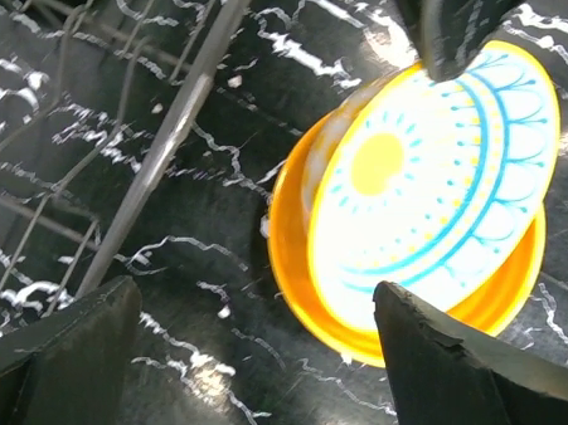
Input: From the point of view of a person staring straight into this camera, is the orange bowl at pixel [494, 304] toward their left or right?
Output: left
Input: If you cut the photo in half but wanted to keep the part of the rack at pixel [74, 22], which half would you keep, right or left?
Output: left
